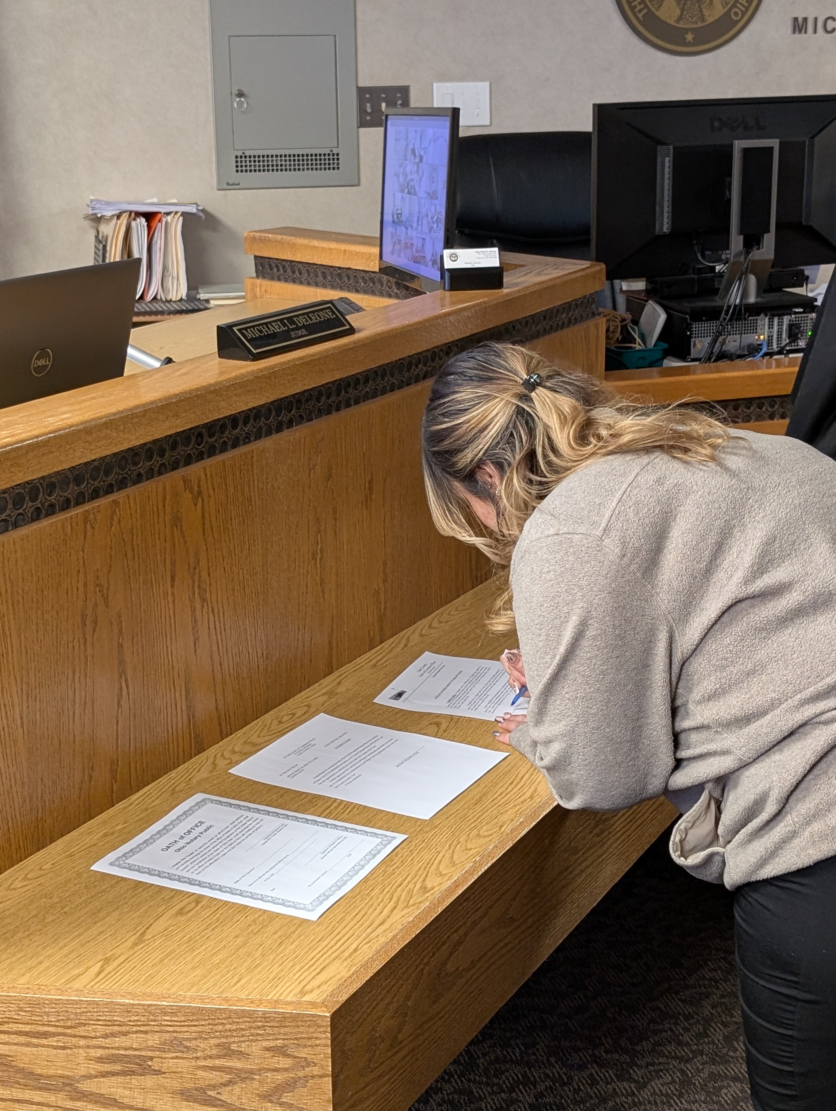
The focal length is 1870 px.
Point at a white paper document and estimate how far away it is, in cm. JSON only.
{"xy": [253, 854], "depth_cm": 228.6}
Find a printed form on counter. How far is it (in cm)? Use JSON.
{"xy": [370, 765], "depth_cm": 250.0}
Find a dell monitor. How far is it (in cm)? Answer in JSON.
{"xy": [418, 188], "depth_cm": 321.7}
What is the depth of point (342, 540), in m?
2.729
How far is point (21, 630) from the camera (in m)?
2.201
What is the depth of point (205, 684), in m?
2.496
